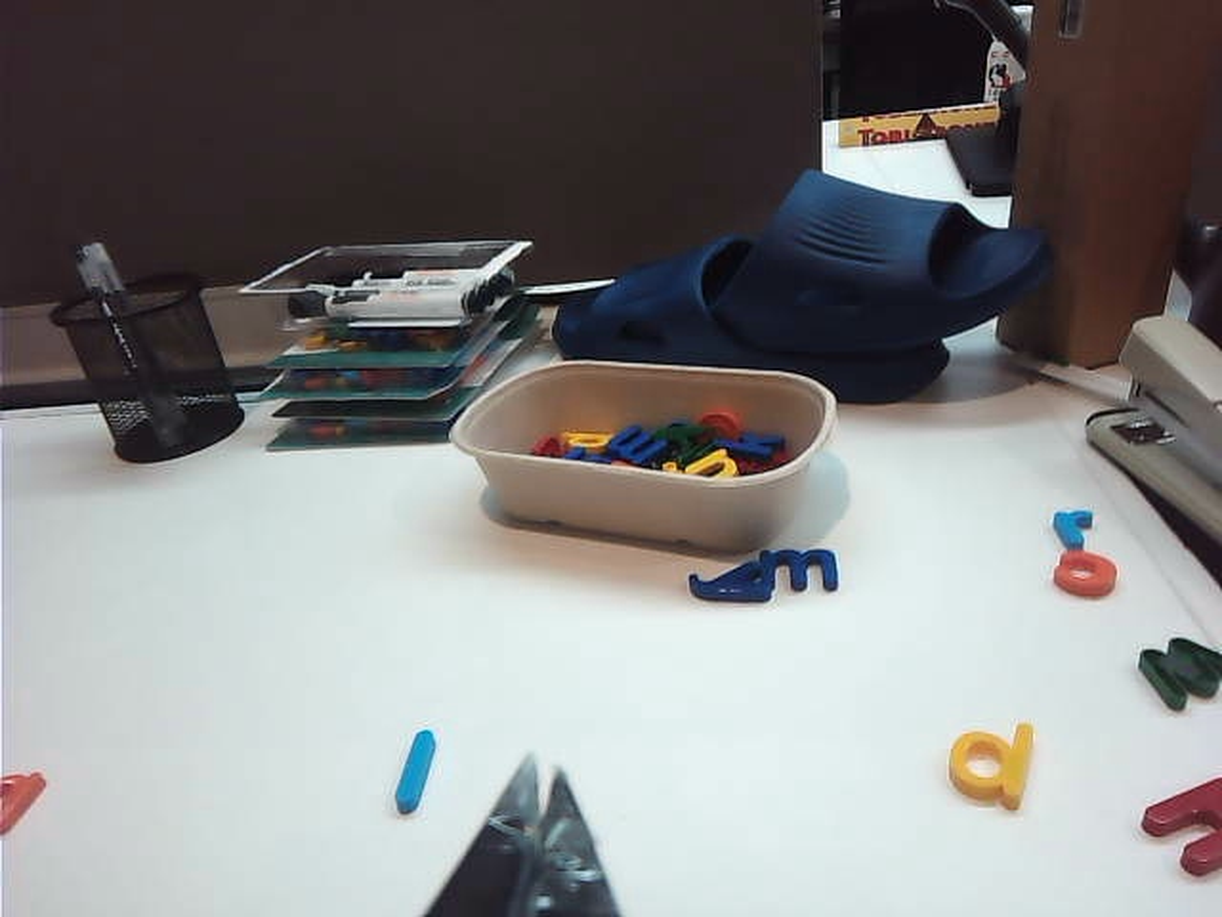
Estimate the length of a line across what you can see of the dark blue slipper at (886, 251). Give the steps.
Real span ≈ 9.5 cm
Edges: (864, 348), (899, 196)
Span in the image = √((899 − 864)² + (348 − 196)²) = 156 px
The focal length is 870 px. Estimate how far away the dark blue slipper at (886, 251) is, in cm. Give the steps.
Depth = focal length × real span ÷ span in the image = 870 × 9.5 ÷ 156 = 53.0 cm
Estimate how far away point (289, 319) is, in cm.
59.1
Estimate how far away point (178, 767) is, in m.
0.33
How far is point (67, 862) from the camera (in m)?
0.29
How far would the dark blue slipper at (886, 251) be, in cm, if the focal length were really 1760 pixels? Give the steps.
Depth = focal length × real span ÷ span in the image = 1760 × 9.5 ÷ 156 = 107.2 cm
